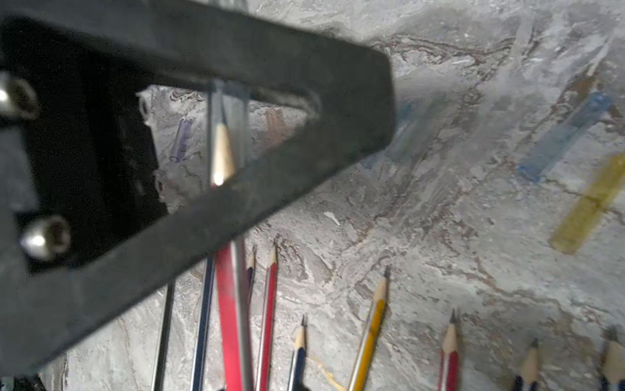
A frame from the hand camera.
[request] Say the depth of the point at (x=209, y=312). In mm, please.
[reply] 235
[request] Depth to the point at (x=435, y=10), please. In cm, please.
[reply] 26.4
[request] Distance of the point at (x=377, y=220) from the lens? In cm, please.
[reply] 21.1
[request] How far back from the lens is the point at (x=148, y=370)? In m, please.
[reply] 0.238
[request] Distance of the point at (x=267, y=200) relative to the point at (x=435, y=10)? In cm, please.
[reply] 25.7
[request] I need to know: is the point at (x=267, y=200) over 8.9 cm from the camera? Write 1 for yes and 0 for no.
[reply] 0
